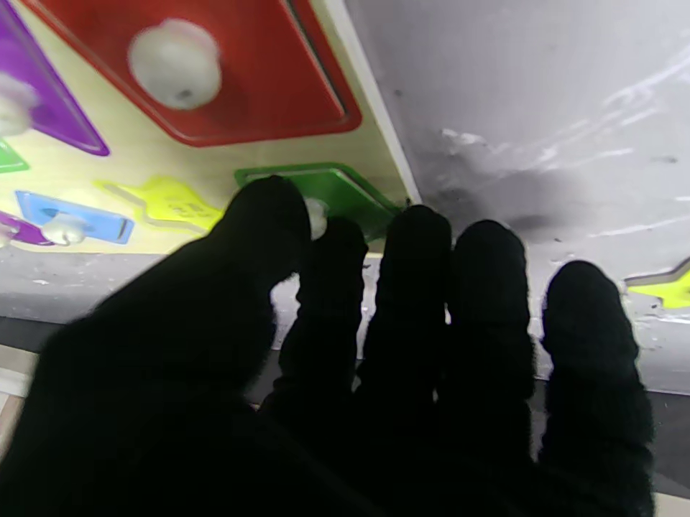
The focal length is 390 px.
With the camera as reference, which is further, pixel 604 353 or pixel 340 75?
pixel 604 353

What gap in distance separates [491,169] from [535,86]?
0.03 metres

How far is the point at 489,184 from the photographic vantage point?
102 mm

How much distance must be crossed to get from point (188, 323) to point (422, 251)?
0.06 meters

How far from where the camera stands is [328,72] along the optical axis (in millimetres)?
73

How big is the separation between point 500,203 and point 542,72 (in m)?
0.04

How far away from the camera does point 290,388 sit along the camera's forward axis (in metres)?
0.12

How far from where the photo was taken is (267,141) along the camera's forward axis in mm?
94

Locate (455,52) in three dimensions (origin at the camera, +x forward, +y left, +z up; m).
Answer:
(0.068, -0.019, 0.036)

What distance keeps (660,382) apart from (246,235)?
1.206 feet

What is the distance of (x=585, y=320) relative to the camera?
3.99 inches

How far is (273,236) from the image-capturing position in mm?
80

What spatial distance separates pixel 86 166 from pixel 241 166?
53 mm

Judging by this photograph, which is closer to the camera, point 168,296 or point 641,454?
point 168,296

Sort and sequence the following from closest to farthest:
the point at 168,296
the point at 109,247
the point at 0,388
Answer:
the point at 168,296 < the point at 109,247 < the point at 0,388

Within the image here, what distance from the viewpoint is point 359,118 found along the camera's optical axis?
82mm

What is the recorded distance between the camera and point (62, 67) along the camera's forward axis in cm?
8.2

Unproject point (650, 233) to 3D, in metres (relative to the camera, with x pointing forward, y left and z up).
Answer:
(0.111, -0.088, 0.007)

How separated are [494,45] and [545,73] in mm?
12

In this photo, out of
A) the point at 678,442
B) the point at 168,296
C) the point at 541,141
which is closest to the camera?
the point at 168,296

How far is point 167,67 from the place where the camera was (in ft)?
0.23

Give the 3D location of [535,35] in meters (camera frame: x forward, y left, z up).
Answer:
(0.063, -0.031, 0.036)
